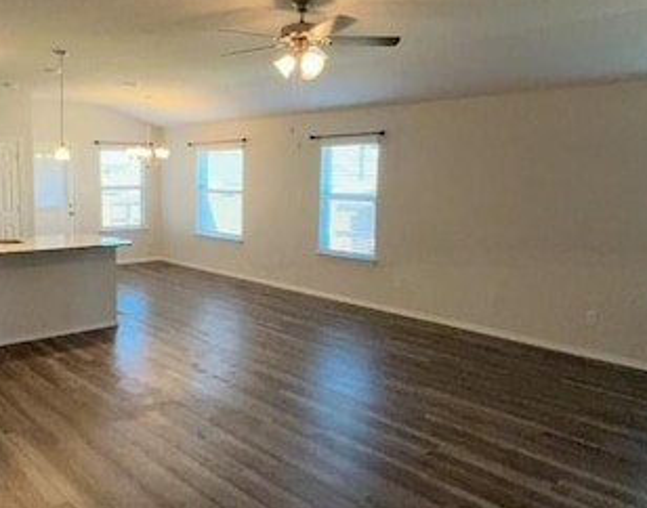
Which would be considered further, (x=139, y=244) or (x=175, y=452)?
(x=139, y=244)

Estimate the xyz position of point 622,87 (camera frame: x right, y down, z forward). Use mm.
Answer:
(2407, -1398, 5036)

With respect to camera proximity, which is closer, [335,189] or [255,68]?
[255,68]

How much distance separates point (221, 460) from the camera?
293 cm

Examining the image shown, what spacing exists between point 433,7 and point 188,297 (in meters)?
4.57

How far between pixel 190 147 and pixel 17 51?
14.3 feet

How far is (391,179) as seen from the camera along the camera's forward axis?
21.7 ft

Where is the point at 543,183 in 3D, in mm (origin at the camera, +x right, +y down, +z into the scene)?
(1965, -665, 5536)

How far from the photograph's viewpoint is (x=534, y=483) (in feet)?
9.96

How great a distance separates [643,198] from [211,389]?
12.7ft

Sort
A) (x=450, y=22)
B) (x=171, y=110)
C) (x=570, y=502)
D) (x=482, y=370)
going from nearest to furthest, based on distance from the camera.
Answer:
(x=570, y=502), (x=450, y=22), (x=482, y=370), (x=171, y=110)

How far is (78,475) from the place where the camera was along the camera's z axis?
265 centimetres

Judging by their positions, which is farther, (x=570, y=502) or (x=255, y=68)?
(x=255, y=68)

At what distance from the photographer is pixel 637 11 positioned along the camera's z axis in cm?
376

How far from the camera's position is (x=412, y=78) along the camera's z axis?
5499 mm

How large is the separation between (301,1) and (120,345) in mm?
3287

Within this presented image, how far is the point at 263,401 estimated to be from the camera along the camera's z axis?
149 inches

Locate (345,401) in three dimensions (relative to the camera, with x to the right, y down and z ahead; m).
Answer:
(0.11, 1.03, 3.90)

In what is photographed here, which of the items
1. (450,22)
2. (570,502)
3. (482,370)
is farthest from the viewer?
(482,370)

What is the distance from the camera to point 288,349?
503 centimetres

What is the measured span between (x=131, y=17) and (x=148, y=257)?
6.35 m

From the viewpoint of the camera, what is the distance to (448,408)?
12.9 ft

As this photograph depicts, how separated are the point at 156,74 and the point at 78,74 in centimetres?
90
